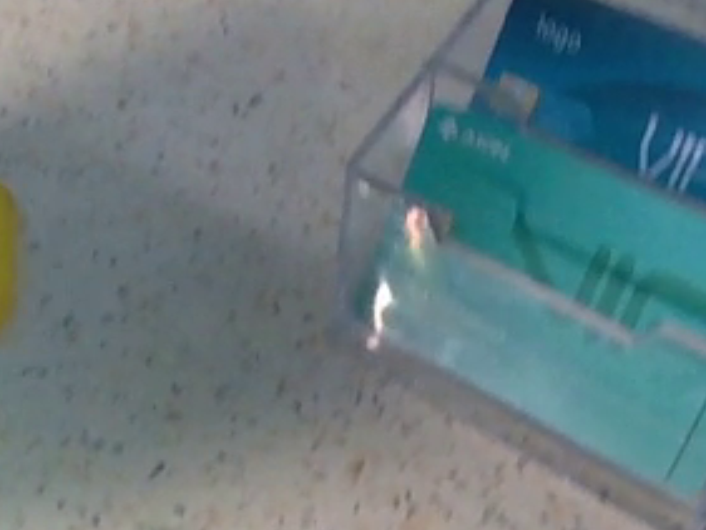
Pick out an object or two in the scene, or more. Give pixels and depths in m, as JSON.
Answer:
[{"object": "card holder", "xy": [579, 340], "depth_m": 0.207}]

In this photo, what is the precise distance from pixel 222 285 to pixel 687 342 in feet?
0.43

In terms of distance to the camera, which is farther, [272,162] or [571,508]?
[272,162]

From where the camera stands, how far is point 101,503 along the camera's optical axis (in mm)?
230

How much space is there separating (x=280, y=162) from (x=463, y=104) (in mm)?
78

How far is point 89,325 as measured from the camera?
0.868 ft

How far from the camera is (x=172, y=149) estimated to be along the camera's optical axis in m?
0.30

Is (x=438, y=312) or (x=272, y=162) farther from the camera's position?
(x=272, y=162)

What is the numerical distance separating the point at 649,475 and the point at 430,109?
0.10 m

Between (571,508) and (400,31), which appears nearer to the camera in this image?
(571,508)

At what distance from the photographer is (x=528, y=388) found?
0.714 ft

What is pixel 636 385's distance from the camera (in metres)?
0.20

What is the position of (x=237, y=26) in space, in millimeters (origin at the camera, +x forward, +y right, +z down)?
(335, -36, -75)

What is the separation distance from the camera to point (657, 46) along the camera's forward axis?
219 millimetres

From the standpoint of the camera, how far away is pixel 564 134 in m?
0.23

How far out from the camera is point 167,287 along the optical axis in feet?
0.88

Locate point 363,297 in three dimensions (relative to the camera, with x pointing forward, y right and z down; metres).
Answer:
(0.233, 0.003, 0.008)

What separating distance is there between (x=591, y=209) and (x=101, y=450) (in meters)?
0.13
